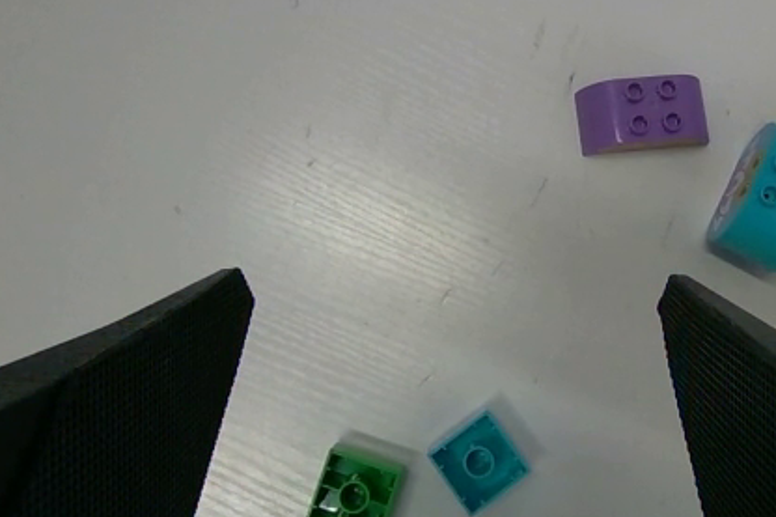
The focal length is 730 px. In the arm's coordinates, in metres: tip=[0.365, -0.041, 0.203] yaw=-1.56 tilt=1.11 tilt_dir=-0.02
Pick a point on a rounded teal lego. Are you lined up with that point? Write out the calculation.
Rounded teal lego: at (775, 195)
Spot straight below the gripper: (444, 329)
Error right in the picture ≈ 0.142 m
Error up in the picture ≈ 0.056 m
Picture right, in the arm's axes = (cos(yaw), sin(yaw)) = (cos(-1.56), sin(-1.56)) = (0.011, -1.000)
Picture up, in the arm's axes = (-sin(yaw), cos(yaw)) = (1.000, 0.011)
Move = error right × picture right + error up × picture up = 0.142 × (0.011, -1.000) + 0.056 × (1.000, 0.011) = (0.058, -0.141) m
Goal = tip + move = (0.365, -0.041) + (0.058, -0.141) = (0.423, -0.182) m
Distance to move = √(0.058² + (-0.141)²) = 0.152 m
Lined up (within 0.02 m)? 0.152 ≥ 0.02, so no
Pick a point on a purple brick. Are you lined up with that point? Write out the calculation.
Purple brick: at (655, 111)
Spot straight below the gripper: (444, 329)
Error right in the picture ≈ 0.096 m
Error up in the picture ≈ 0.099 m
Picture right, in the arm's axes = (cos(yaw), sin(yaw)) = (cos(-1.56), sin(-1.56)) = (0.011, -1.000)
Picture up, in the arm's axes = (-sin(yaw), cos(yaw)) = (1.000, 0.011)
Move = error right × picture right + error up × picture up = 0.096 × (0.011, -1.000) + 0.099 × (1.000, 0.011) = (0.100, -0.095) m
Goal = tip + move = (0.365, -0.041) + (0.100, -0.095) = (0.465, -0.136) m
Distance to move = √(0.100² + (-0.095)²) = 0.138 m
Lined up (within 0.02 m)? 0.138 ≥ 0.02, so no
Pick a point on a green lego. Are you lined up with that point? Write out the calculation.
Green lego: at (360, 482)
Spot straight below the gripper: (444, 329)
Error right in the picture ≈ -0.034 m
Error up in the picture ≈ -0.065 m
Picture right, in the arm's axes = (cos(yaw), sin(yaw)) = (cos(-1.56), sin(-1.56)) = (0.011, -1.000)
Picture up, in the arm's axes = (-sin(yaw), cos(yaw)) = (1.000, 0.011)
Move = error right × picture right + error up × picture up = -0.034 × (0.011, -1.000) + (-0.065) × (1.000, 0.011) = (-0.065, 0.033) m
Goal = tip + move = (0.365, -0.041) + (-0.065, 0.033) = (0.300, -0.008) m
Distance to move = √((-0.065)² + 0.033²) = 0.073 m
Lined up (within 0.02 m)? 0.073 ≥ 0.02, so no
